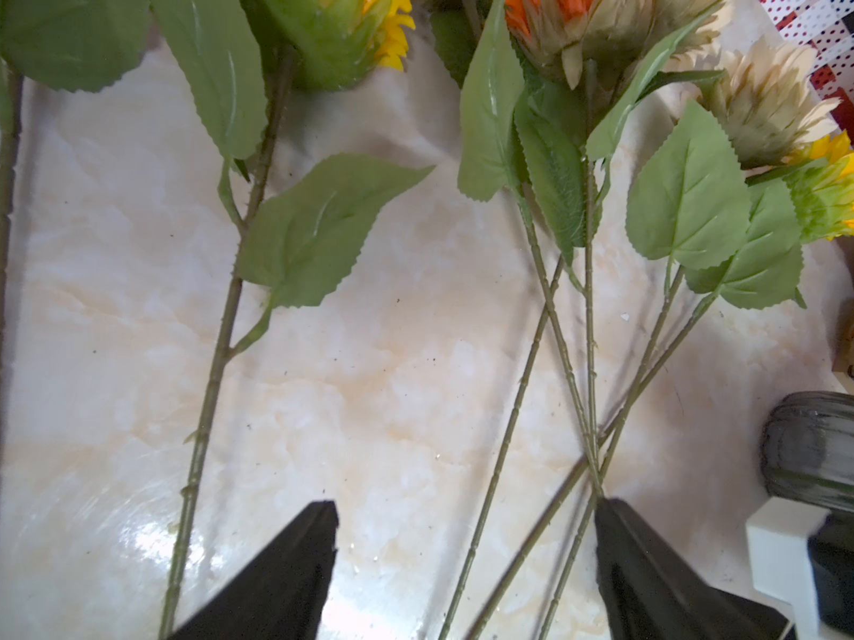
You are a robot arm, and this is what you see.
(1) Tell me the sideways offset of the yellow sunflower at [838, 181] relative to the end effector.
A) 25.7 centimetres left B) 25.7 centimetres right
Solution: B
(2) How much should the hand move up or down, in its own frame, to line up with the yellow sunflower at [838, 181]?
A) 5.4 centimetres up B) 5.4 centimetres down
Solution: A
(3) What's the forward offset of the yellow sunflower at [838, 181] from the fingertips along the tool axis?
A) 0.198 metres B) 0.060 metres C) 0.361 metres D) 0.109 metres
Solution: A
